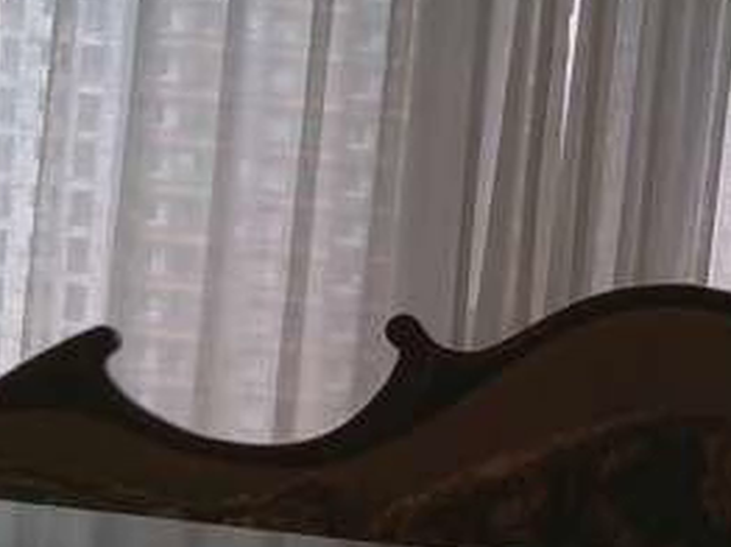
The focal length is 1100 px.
Now determine: the surface at 422,101 or the surface at 313,500, which is farther from the camera?
Options: the surface at 422,101 | the surface at 313,500
Answer: the surface at 422,101
Looking at this photo, what's the depth of the surface at 576,6?
Options: 1.72 m | 2.57 m
Answer: 2.57 m
Depth estimate for the surface at 285,305, please.
Options: 4.32 m | 2.58 m
Answer: 2.58 m
Give the depth of the surface at 397,182 relative to the camera.
Options: 1.69 m | 5.93 m | 2.57 m | 3.91 m
Answer: 2.57 m
What's the range from the camera to the surface at 576,166?
Options: 1.64 m | 3.90 m | 2.53 m
Answer: 2.53 m
Given 2 m, is the surface at 397,23 nearer the camera than that?
Options: Yes | No
Answer: No
